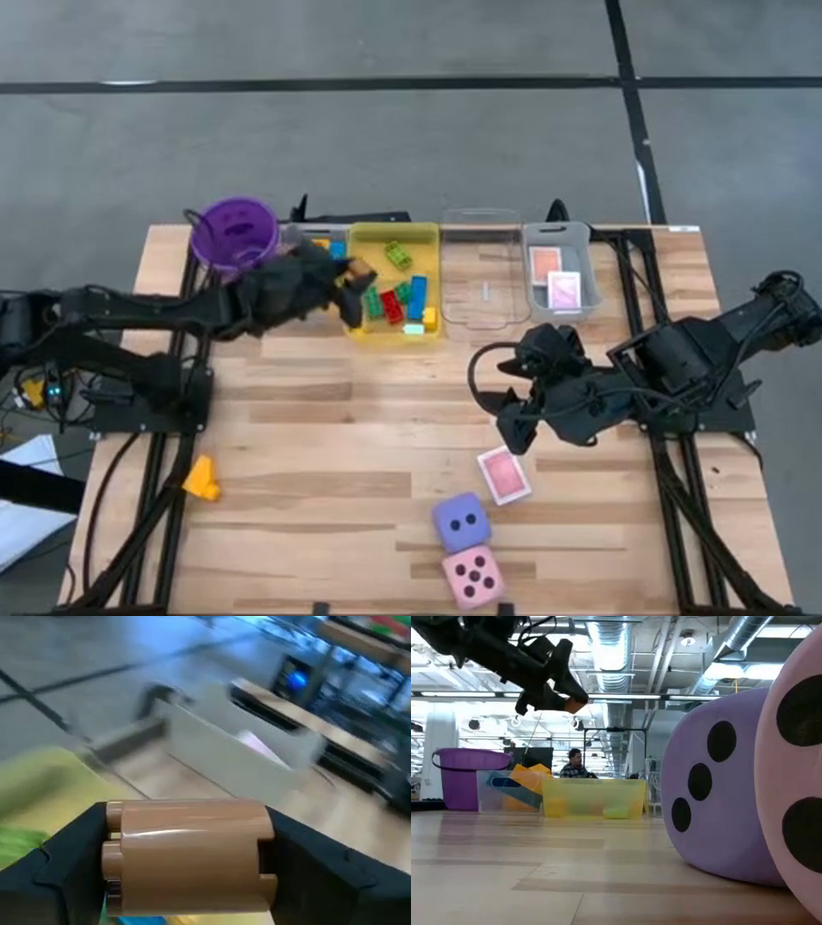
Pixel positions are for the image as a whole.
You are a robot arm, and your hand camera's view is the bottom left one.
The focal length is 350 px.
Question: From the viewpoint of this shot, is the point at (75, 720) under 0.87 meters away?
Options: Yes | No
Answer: No

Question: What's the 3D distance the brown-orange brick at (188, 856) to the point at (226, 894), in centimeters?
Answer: 1.4 centimeters.

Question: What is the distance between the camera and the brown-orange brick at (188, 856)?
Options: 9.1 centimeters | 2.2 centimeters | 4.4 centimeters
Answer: 9.1 centimeters

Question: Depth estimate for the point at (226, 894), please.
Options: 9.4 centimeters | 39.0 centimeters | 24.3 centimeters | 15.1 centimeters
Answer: 9.4 centimeters

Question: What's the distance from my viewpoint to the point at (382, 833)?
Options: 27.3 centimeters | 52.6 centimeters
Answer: 52.6 centimeters

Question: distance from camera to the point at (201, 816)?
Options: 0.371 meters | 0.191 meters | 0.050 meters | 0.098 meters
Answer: 0.098 meters

